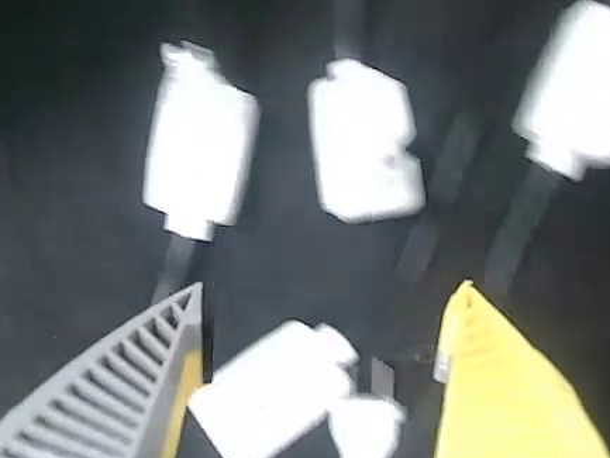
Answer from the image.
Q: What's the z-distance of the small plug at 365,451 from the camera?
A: 22.7 cm
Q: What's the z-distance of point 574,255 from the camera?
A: 23.6 cm
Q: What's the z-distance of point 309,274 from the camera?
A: 23.9 cm
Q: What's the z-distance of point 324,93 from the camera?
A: 22.4 cm
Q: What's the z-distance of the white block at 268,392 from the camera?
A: 21.7 cm
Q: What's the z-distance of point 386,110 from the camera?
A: 21.4 cm
